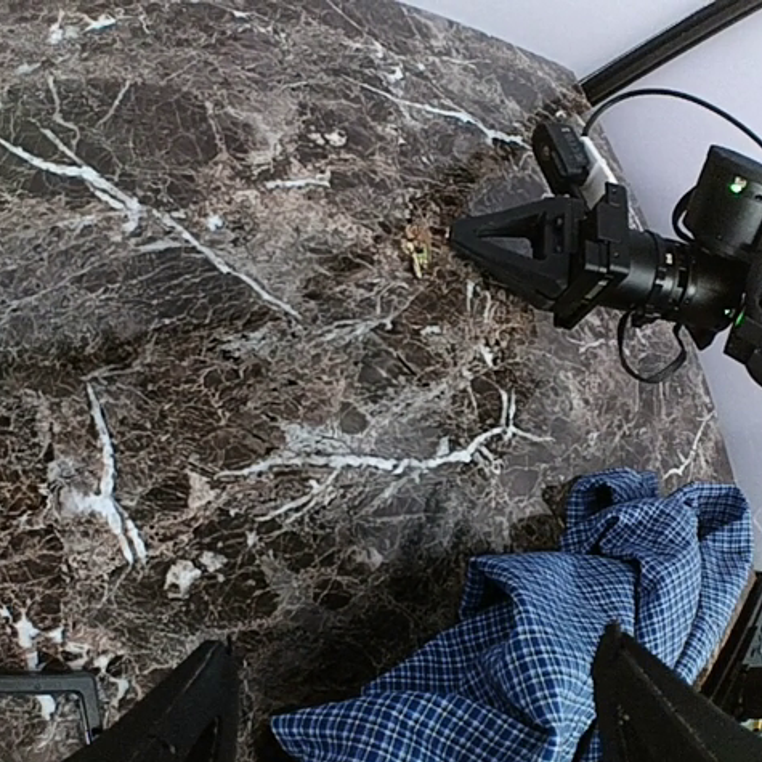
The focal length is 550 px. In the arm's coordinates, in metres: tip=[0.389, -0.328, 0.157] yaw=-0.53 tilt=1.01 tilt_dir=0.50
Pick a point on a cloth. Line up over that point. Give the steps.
Cloth: pixel (494, 693)
Going straight down, the gripper lands at: (185, 629)
Gap right in the picture ≈ 0.099 m
Gap up in the picture ≈ -0.024 m
Picture right, in the arm's axes = (cos(yaw), sin(yaw)) = (cos(-0.53), sin(-0.53)) = (0.863, -0.506)
Picture up, in the arm's axes = (-sin(yaw), cos(yaw)) = (0.506, 0.863)
Move = gap right · picture right + gap up · picture up = 0.099 · (0.863, -0.506) + (-0.024) · (0.506, 0.863) = (0.073, -0.071) m
New position = tip + move = (0.389, -0.328) + (0.073, -0.071) = (0.462, -0.399) m
Distance to move = √(0.073² + (-0.071)²) = 0.102 m
Lined up before the move (within 0.02 m)? 0.102 ≥ 0.02, so no
